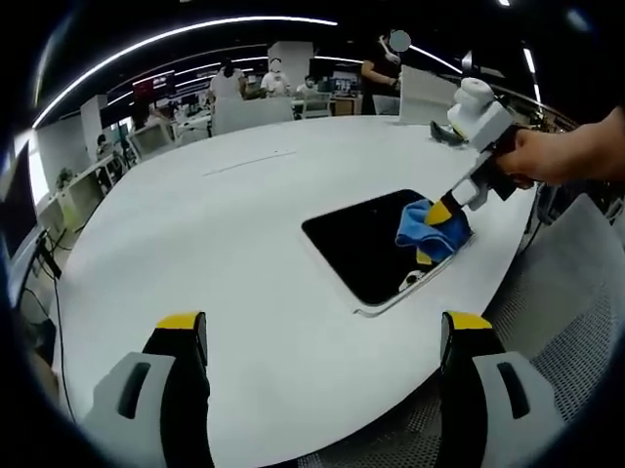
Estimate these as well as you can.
closer to camera (point x=211, y=168 vs point x=337, y=329)	point x=337, y=329
point x=211, y=168–point x=164, y=134 distance (cm)	152.6
point x=245, y=126 depth value (cm)	103.6
lens-to-point x=223, y=129 distance (cm)	98.7
point x=490, y=267 depth estimate (cm)	22.2
point x=337, y=329 / point x=223, y=129 distance (cm)	121.5
point x=184, y=105 or point x=164, y=134 in front	point x=164, y=134
